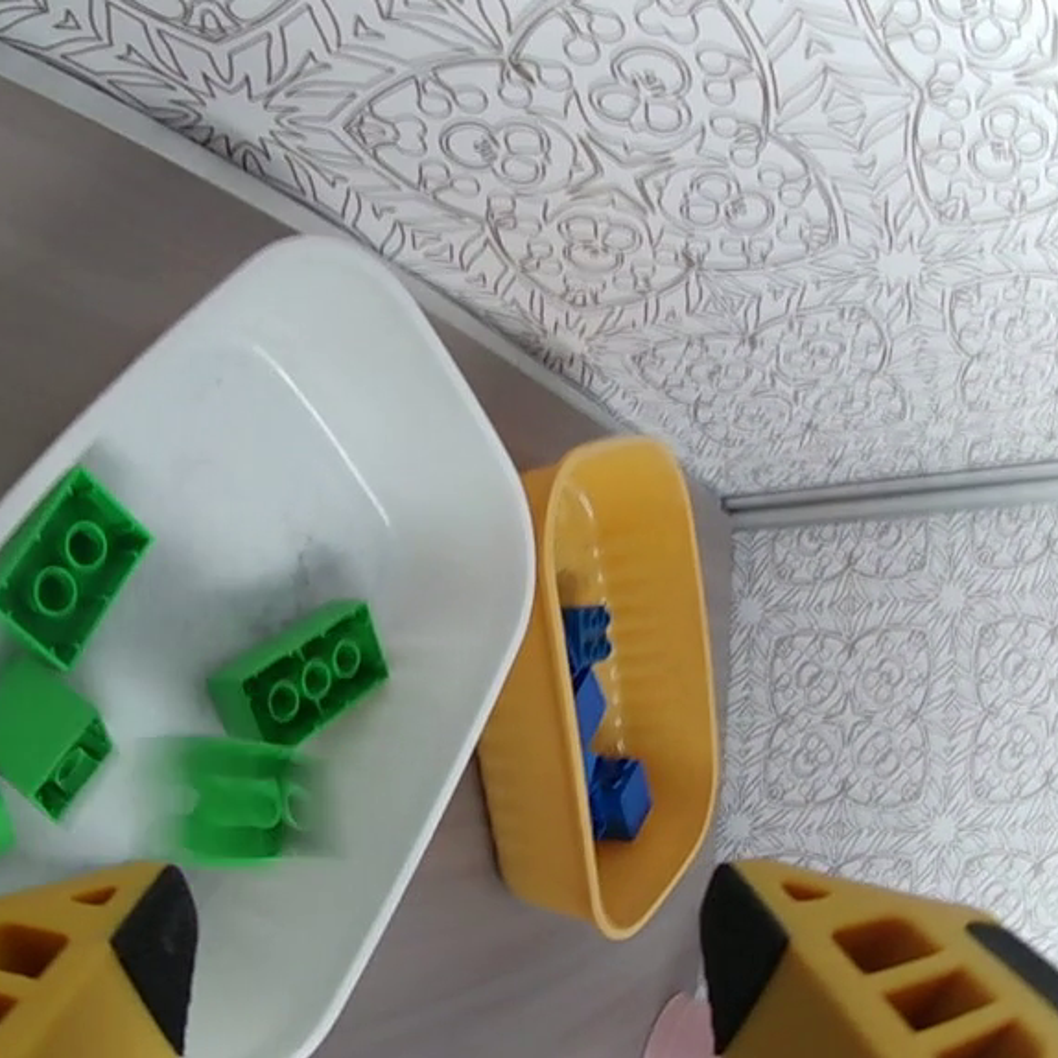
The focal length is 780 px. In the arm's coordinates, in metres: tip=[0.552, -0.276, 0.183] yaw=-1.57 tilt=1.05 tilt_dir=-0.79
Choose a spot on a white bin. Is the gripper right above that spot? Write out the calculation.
White bin: pixel (271, 424)
Going straight down, the gripper lands at: (19, 787)
Error right in the picture ≈ 0.094 m
Error up in the picture ≈ 0.122 m
Picture right, in the arm's axes = (cos(yaw), sin(yaw)) = (cos(-1.57), sin(-1.57)) = (0.001, -1.000)
Picture up, in the arm's axes = (-sin(yaw), cos(yaw)) = (1.000, 0.001)
Move = error right × picture right + error up × picture up = 0.094 × (0.001, -1.000) + 0.122 × (1.000, 0.001) = (0.122, -0.094) m
Goal = tip + move = (0.552, -0.276) + (0.122, -0.094) = (0.674, -0.370) m
Length of the move = √(0.122² + (-0.094)²) = 0.154 m
Lined up (within 0.02 m)? 0.154 ≥ 0.02, so no
